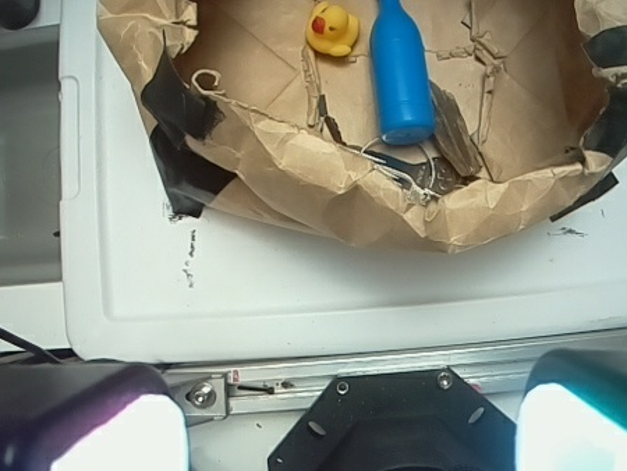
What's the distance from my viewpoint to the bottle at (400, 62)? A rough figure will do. Approximately 11 inches.
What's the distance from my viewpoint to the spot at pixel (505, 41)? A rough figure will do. Approximately 12 inches.
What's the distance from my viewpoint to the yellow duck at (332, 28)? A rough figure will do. Approximately 12 inches.
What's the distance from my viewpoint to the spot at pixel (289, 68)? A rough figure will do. Approximately 13 inches.
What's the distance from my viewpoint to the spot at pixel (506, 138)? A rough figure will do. Approximately 12 inches.
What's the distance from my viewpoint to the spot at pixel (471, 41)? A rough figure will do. Approximately 12 inches.
